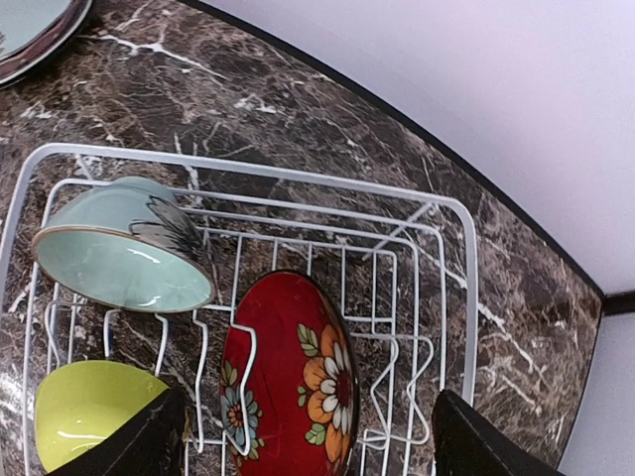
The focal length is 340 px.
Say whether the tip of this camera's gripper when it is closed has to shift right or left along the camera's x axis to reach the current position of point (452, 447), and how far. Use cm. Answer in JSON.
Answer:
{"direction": "right", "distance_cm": 4.0}

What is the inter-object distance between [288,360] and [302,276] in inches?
2.17

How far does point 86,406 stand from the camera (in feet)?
0.47

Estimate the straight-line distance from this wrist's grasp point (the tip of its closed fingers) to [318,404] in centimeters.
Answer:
8.8

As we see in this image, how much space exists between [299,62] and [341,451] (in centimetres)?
38.4

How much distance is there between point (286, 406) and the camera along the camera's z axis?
0.633ft

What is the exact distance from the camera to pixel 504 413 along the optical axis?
0.32m

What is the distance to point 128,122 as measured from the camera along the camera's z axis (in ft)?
0.97

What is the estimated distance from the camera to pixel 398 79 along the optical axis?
0.36 m

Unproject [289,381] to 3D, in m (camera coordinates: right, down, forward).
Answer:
(-0.012, 0.088, 0.197)

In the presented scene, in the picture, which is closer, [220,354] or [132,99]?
[220,354]

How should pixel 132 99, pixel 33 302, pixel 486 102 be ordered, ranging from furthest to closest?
pixel 486 102, pixel 132 99, pixel 33 302

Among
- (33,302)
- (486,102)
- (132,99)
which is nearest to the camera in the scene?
(33,302)

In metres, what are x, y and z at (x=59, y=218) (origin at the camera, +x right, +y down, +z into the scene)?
(-0.127, -0.010, 0.142)

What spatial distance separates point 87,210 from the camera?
14.5 cm

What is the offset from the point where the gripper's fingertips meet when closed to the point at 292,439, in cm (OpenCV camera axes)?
(-1.0, 6.8, 8.6)

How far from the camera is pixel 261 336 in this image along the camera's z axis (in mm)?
220

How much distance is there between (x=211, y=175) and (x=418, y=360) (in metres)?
0.27

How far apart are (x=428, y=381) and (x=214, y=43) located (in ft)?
1.45

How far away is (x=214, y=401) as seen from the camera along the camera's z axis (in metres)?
0.26

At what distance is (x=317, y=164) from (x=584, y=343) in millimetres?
478

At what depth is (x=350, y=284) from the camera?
313 millimetres

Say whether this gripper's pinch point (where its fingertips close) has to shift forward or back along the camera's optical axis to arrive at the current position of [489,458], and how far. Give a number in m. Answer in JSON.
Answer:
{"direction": "back", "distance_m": 0.036}

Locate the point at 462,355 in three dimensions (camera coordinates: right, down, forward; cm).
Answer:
(16.6, 12.5, 32.4)

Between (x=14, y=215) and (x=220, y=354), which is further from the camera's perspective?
(x=220, y=354)

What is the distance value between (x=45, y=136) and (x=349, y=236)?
33.5 cm
